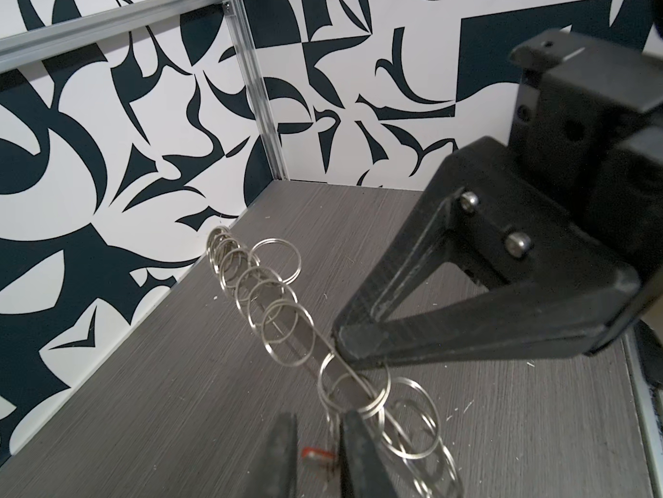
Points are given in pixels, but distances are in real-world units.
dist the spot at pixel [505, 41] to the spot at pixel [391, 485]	69.5 centimetres
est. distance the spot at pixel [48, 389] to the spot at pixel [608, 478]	73.0 centimetres
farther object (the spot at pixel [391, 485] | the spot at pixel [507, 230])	The spot at pixel [507, 230]
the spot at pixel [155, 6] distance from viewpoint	53.4 centimetres
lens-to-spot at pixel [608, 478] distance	32.5 centimetres
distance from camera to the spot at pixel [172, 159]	64.2 centimetres
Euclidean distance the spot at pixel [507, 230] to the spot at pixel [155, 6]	67.7 centimetres
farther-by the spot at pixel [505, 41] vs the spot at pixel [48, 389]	8.5 centimetres
